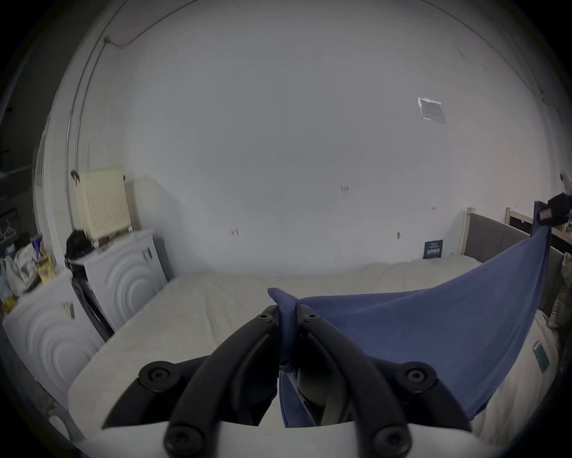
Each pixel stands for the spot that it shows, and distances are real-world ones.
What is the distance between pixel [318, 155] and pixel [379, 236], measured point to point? roughly 0.576 m
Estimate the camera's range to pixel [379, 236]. Roughly 0.913 m from the viewpoint.
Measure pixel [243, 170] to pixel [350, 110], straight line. Somewhere around 0.681 m.
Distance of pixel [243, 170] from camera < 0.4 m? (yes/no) no
